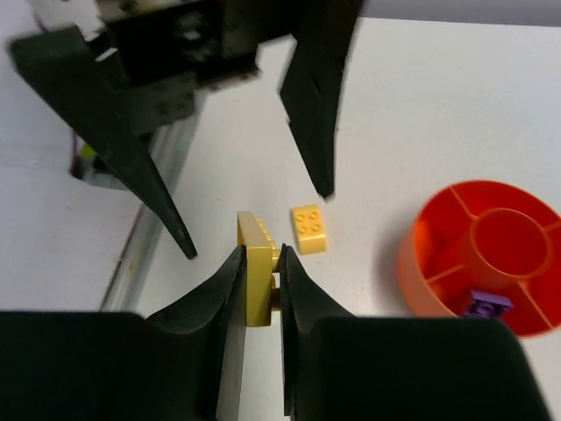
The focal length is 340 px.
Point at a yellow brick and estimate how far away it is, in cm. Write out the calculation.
Pixel: (307, 217)
Opposite edges: (304, 206), (314, 253)
Span in pixels = √((314 − 304)² + (253 − 206)²) = 48 px
Actual span ≈ 5.7 cm
Distance = focal length × actual span / span in pixels = 340 × 5.7 / 48 = 40.4 cm
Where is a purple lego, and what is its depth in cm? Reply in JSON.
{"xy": [486, 306], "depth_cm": 30.4}
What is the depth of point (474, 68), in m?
0.528
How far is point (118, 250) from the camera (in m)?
0.428
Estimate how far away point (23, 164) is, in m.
0.498
